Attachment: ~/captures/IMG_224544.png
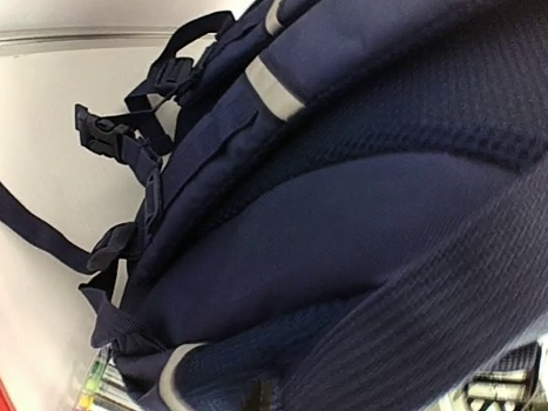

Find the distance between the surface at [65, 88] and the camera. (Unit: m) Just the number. 0.319
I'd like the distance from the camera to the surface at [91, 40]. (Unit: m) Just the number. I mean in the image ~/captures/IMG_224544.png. 0.370
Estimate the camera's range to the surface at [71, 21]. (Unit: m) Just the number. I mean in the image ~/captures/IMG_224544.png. 0.355
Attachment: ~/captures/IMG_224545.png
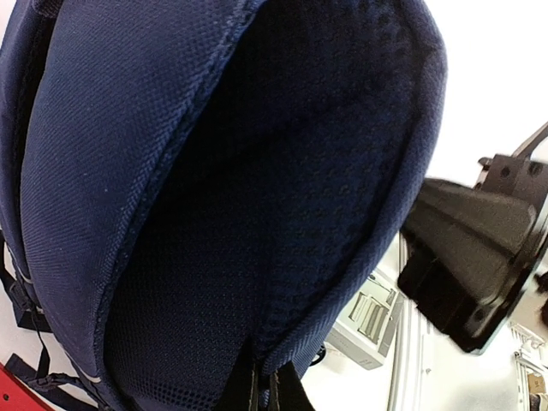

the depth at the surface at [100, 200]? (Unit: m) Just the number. 0.077
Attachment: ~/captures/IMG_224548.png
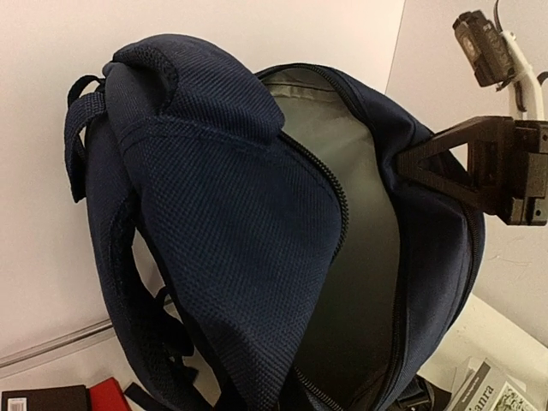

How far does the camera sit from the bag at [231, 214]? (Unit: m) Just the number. 0.081
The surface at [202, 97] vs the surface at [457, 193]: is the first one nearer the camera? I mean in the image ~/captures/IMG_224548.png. yes
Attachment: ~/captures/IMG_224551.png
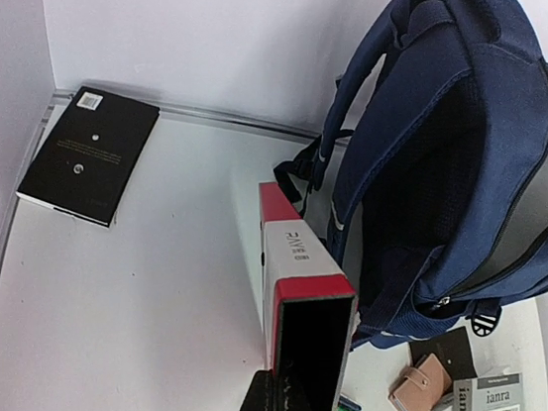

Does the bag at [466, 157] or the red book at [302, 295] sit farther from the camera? bag
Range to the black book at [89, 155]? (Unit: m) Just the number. 0.443
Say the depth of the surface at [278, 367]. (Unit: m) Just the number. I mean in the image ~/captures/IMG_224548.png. 0.068
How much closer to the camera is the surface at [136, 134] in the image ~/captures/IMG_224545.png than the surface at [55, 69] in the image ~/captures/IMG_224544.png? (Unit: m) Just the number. 0.249
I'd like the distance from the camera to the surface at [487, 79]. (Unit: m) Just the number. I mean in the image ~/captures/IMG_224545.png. 0.509
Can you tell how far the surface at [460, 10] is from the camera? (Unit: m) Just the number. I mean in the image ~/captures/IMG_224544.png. 0.116
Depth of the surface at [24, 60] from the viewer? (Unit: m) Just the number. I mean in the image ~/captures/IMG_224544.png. 0.303
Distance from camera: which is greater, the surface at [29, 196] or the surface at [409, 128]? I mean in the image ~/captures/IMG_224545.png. surface at [29, 196]
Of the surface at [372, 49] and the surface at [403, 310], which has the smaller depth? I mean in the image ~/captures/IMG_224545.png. surface at [372, 49]
